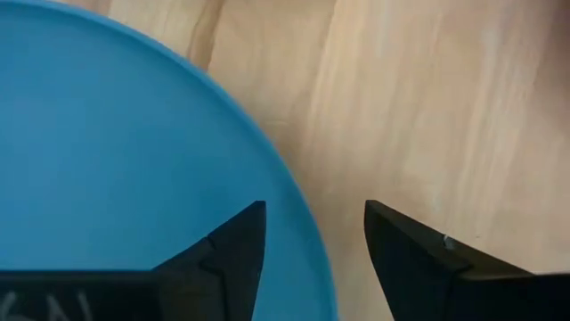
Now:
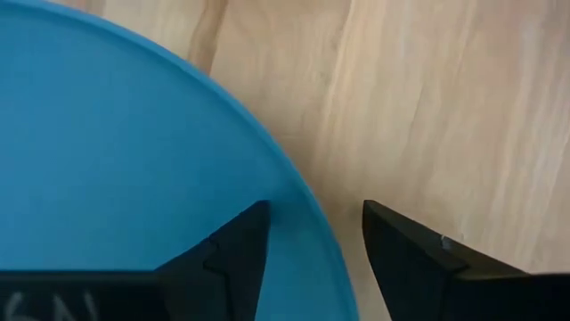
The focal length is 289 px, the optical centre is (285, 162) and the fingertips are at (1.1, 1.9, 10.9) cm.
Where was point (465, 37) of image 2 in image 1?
[435, 38]
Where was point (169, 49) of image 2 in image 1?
[169, 46]
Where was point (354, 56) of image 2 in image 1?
[338, 54]
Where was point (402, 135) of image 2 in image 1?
[379, 123]
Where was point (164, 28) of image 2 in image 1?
[166, 26]
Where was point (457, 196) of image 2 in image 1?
[429, 175]
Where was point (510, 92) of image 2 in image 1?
[474, 85]
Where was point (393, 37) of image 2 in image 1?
[372, 38]
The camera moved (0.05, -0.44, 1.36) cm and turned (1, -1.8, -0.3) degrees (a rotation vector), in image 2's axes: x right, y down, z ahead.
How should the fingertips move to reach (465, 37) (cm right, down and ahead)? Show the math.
Same point in image 1: (435, 38)
Lens distortion: small
With the camera's turn undone = (435, 38) rotated by (-1, 1.8, 0.3) degrees = (446, 43)
Parallax in x = 446 − 465 = -19 px
Pixels from centre = 446 − 285 = 161 px
Depth = (focal length × move right − pixels from centre × move ahead) ÷ parallax = (289 × 0.05 − 161 × 1.36) ÷ (-19) = (14.45 − 218.96) ÷ (-19) = -204.51 ÷ (-19) = 10.8 cm
Right of the camera = (x − centre x) × depth ÷ focal length = (465 − 285) × 10.8 ÷ 289 = 6.7 cm
Down from the camera = (y − centre y) × depth ÷ focal length = (37 − 162) × 10.8 ÷ 289 = -4.7 cm
Offset = (right, down, depth) − fingertips = (6.7, -4.7, 10.8) − (1.1, 1.9, 10.9) = (5.6, -6.6, -0.1) cm
Between the fingers? no
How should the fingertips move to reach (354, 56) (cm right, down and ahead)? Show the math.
Same point in image 1: (338, 54)
Lens distortion: small
With the camera's turn undone = (338, 54) rotated by (-1, 1.8, 0.3) degrees = (348, 59)
Parallax in x = 348 − 354 = -6 px, too small to triangulate
Depth by eye ≈ 10.8 cm
Right of the camera = (x − centre x) × depth ÷ focal length = (354 − 285) × 10.8 ÷ 289 = 2.6 cm
Down from the camera = (y − centre y) × depth ÷ focal length = (56 − 162) × 10.8 ÷ 289 = -4.0 cm
Offset = (right, down, depth) − fingertips = (2.6, -4.0, 10.8) − (1.1, 1.9, 10.9) = (1.5, -5.9, -0.1) cm
Between the fingers? no
